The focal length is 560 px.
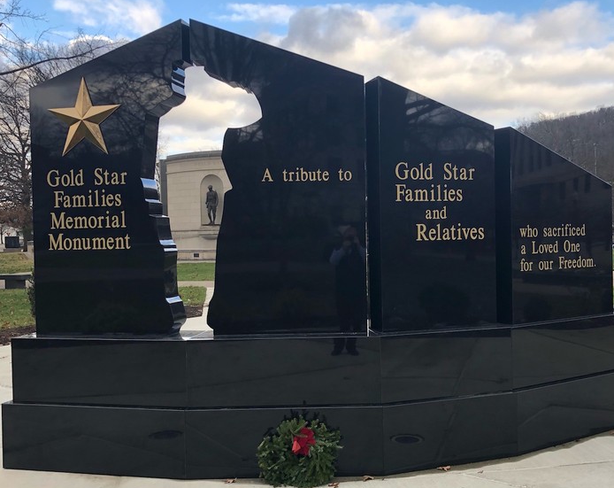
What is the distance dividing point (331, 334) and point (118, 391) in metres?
1.69

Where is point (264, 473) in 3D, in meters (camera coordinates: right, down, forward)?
(-0.31, 1.65, 4.02)

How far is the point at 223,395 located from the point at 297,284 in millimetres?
995

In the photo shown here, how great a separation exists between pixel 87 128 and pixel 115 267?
44.1 inches

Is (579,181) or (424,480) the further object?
(579,181)

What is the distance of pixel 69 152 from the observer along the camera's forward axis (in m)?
4.50

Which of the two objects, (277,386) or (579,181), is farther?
(579,181)

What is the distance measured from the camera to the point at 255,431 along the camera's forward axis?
4151 mm

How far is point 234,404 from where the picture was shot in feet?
13.7

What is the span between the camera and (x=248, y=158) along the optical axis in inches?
169

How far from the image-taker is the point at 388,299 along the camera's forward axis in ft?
14.1

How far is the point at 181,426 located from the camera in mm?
4187

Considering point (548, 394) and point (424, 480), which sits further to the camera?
point (548, 394)

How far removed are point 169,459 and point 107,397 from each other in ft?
2.22

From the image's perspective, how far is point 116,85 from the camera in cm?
445

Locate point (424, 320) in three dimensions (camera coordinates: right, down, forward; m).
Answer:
(0.92, 0.60, 4.38)

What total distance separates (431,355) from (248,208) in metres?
1.80

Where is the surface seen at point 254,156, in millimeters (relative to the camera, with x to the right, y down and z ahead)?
(-402, -670, 4293)

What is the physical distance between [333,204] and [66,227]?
6.99 ft

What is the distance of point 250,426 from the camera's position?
13.6 feet

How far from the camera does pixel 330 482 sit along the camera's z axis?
3.97 m
